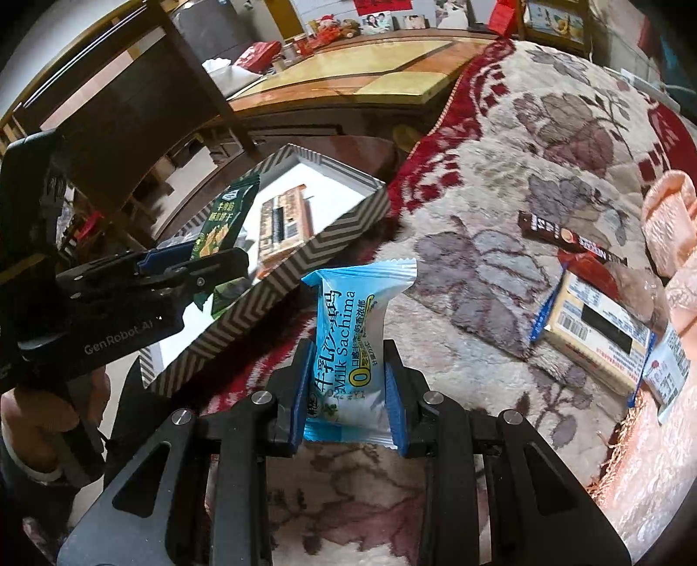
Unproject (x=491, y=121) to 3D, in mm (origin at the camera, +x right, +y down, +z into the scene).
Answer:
(232, -261, 323)

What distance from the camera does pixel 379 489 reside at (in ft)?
0.506

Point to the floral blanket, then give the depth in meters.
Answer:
(523, 174), 0.258 meters

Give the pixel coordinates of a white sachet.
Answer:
(667, 370)

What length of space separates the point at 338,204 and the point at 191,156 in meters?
2.572

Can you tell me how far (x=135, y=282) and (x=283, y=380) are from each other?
0.277 feet

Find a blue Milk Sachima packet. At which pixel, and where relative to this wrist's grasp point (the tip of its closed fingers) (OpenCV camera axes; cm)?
[353,335], offset (0.2, -1.8, -3.4)

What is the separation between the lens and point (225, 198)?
0.554ft

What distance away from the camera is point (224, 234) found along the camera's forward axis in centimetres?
15.1

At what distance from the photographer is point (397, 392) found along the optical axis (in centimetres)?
8.3

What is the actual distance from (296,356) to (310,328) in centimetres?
14.4

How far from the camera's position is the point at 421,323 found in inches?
8.37

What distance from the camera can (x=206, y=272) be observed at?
0.131m

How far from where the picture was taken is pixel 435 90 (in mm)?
430

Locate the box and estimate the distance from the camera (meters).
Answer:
(279, 270), 0.231 meters

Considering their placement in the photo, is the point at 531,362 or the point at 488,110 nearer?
the point at 531,362

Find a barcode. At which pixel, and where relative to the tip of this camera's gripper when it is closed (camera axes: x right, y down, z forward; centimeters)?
(572, 321), offset (16.1, -1.0, 1.1)

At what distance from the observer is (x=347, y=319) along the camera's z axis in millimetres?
96

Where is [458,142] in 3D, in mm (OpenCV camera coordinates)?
(161, -204, 320)

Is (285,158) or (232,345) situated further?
(285,158)

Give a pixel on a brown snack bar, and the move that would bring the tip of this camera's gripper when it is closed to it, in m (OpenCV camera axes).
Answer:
(571, 244), offset (0.221, -0.076, 0.063)

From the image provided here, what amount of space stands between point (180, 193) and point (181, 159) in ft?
2.303

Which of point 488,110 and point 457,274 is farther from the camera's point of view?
point 488,110
